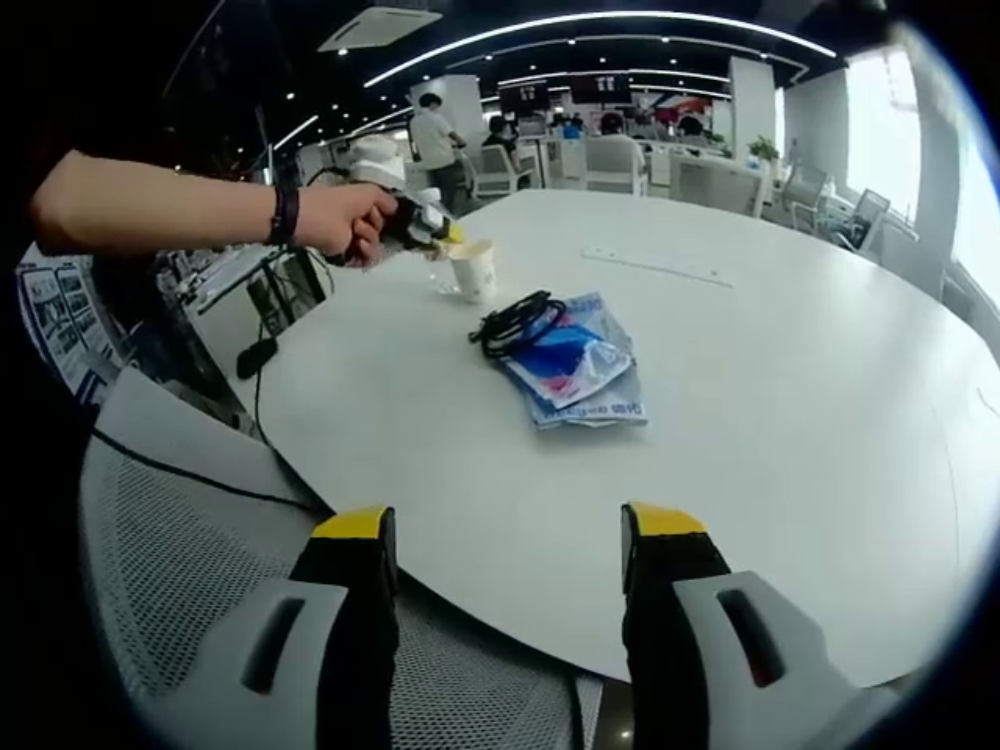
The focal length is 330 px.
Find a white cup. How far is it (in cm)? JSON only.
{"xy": [474, 269], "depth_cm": 47.0}
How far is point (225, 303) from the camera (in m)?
1.310
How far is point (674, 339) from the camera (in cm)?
37.6
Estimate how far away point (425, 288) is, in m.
0.576
